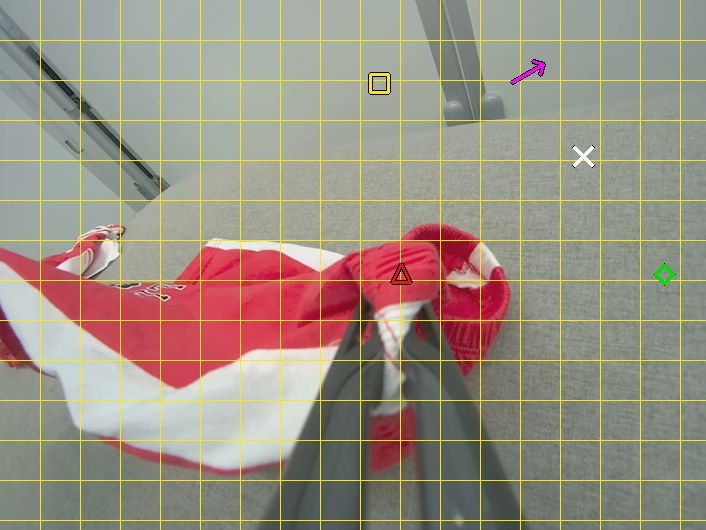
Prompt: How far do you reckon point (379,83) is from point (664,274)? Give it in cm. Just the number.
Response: 65

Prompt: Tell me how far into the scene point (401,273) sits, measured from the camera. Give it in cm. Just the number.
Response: 10

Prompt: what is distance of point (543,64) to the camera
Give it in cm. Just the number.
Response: 57

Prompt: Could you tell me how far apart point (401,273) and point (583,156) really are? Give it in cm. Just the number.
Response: 24

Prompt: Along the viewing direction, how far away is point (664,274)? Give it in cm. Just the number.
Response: 18

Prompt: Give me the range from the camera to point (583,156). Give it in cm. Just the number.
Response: 26

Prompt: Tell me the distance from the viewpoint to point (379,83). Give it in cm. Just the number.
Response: 71

